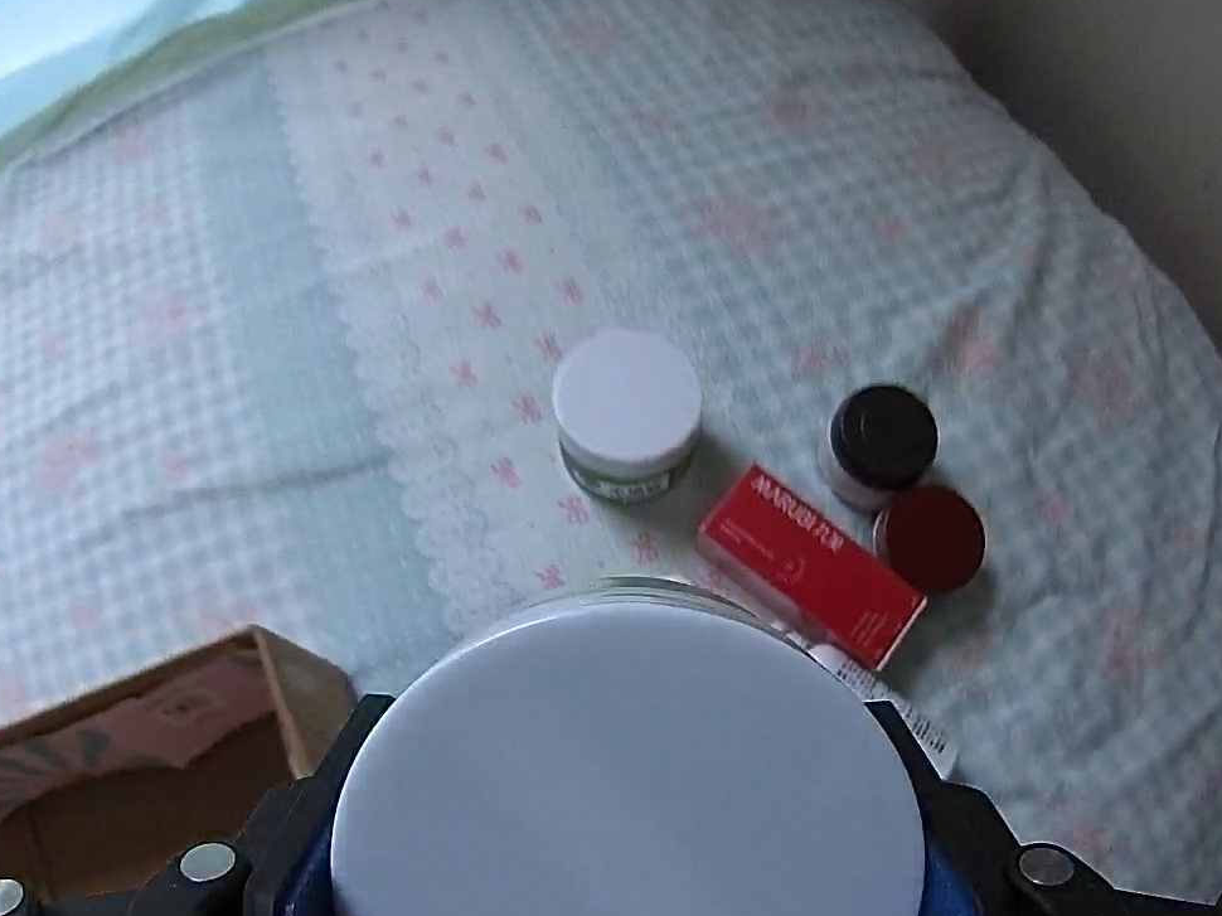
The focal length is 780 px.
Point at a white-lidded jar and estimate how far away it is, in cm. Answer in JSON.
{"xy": [626, 392], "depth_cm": 35.0}
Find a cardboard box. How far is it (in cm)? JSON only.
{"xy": [73, 801], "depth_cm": 31.8}
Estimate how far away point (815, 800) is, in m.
0.078
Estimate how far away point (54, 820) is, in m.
0.313
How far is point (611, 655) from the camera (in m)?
0.079
